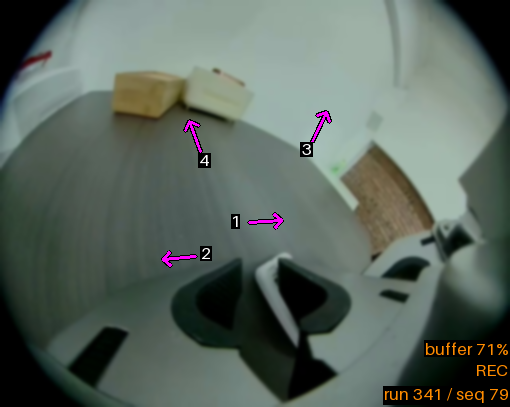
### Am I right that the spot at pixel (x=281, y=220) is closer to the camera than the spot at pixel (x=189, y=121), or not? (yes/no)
Yes

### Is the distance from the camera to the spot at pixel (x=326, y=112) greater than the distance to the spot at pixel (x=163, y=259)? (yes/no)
Yes

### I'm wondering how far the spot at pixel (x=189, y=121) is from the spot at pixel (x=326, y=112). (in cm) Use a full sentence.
The distance of the spot at pixel (x=326, y=112) from the spot at pixel (x=189, y=121) is about 87 cm.

